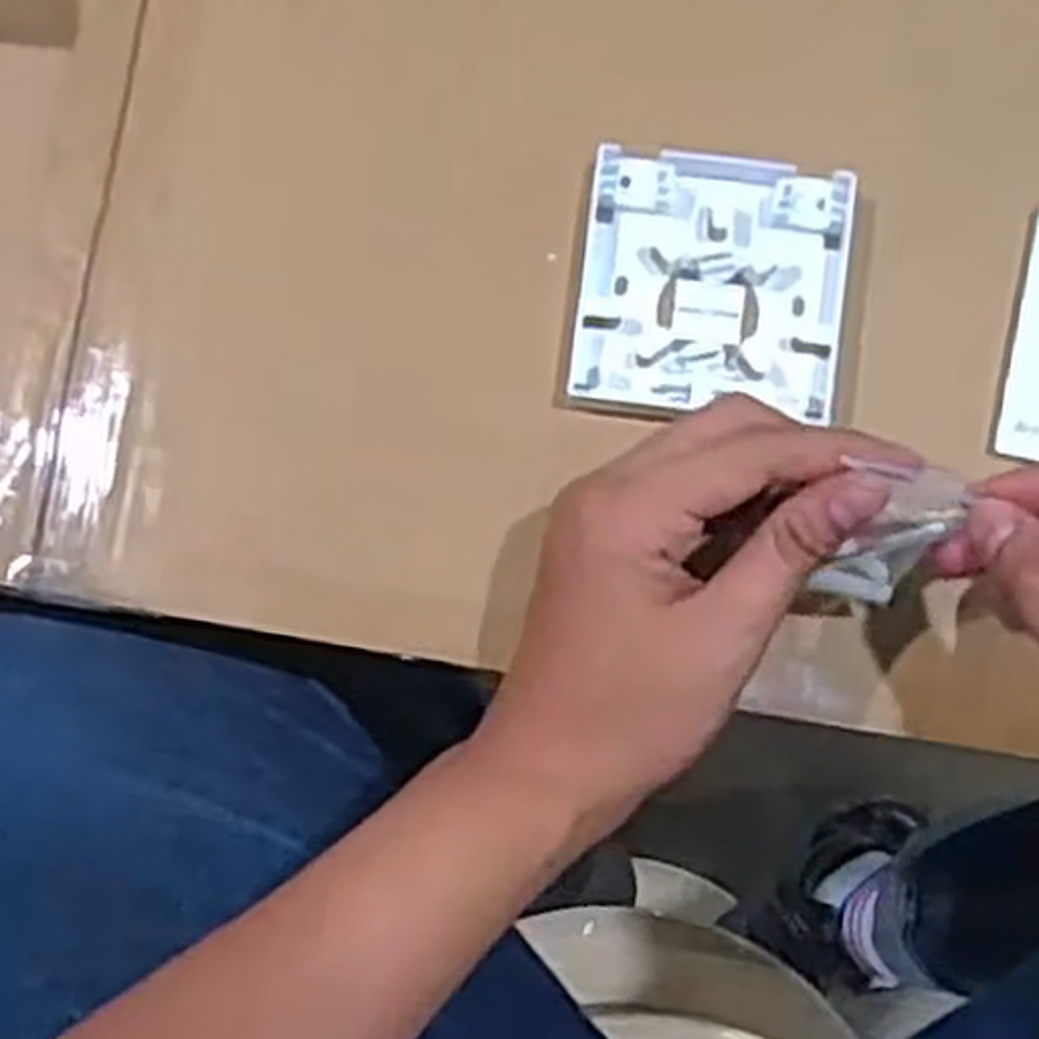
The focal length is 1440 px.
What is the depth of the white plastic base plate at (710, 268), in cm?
48.3
